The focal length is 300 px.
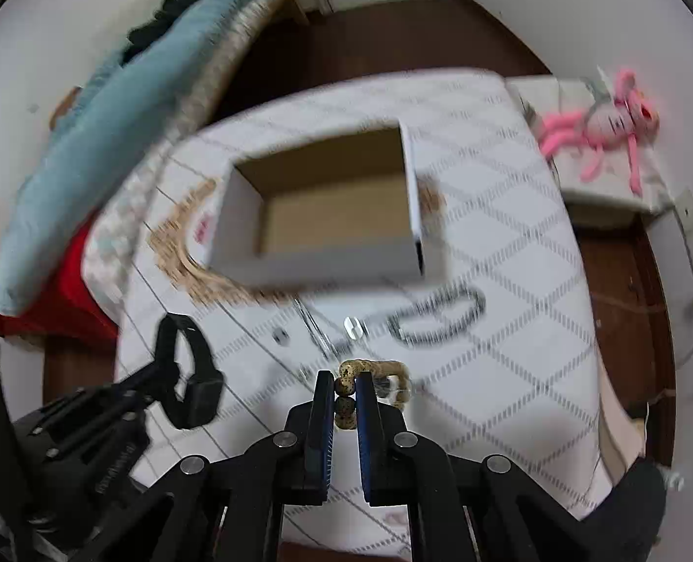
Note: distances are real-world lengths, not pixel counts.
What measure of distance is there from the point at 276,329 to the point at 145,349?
0.660 ft

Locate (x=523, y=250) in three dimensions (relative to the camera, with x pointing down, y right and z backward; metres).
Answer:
(-0.030, 0.156, -0.234)

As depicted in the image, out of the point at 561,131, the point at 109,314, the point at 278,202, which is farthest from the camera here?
the point at 561,131

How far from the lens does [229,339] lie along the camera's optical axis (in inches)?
11.28

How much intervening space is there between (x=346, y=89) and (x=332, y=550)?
0.55 m

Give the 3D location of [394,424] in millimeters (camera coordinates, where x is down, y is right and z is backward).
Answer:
(43, 15, -83)

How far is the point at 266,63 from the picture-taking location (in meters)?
1.35

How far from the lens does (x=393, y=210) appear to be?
0.917 feet

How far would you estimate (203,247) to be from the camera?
34.2 cm

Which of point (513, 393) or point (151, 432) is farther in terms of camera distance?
point (151, 432)

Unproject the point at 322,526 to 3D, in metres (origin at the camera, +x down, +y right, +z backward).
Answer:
(0.212, -0.020, -0.198)

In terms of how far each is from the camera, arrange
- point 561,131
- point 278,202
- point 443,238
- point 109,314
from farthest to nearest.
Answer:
1. point 561,131
2. point 109,314
3. point 278,202
4. point 443,238

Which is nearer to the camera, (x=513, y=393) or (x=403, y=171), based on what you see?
(x=513, y=393)

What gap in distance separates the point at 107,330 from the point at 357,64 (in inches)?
54.13

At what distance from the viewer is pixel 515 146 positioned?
0.888 feet

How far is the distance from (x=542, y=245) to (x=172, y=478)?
11.53 inches

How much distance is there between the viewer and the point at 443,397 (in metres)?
0.21

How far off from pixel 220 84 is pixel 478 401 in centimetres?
87.8

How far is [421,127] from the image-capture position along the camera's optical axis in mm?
313

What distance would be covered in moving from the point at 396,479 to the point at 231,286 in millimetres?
284

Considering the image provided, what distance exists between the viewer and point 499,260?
238 millimetres

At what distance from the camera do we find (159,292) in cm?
34.2

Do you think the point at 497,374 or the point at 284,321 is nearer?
the point at 497,374
